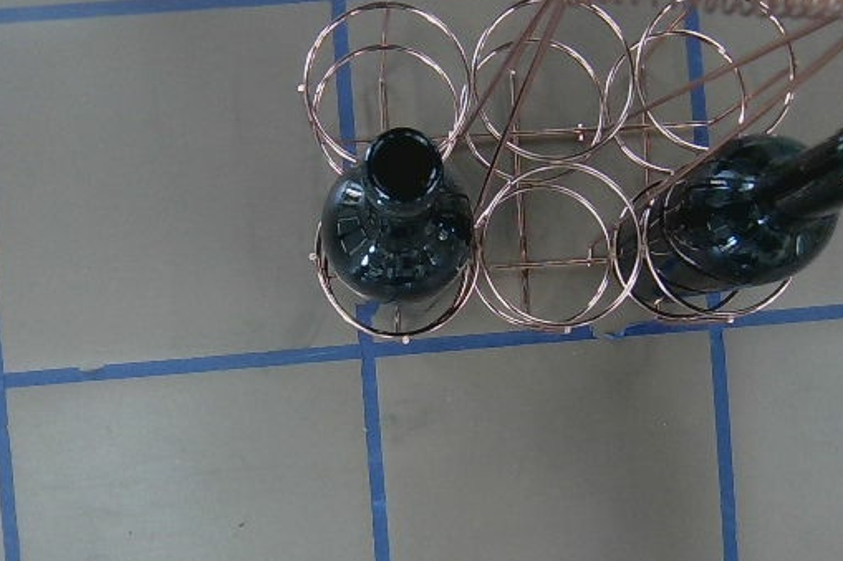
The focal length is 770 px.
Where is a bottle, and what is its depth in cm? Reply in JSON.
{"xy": [398, 214], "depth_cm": 26.3}
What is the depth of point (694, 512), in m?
0.524
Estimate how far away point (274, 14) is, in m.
0.505
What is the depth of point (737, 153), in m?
0.354
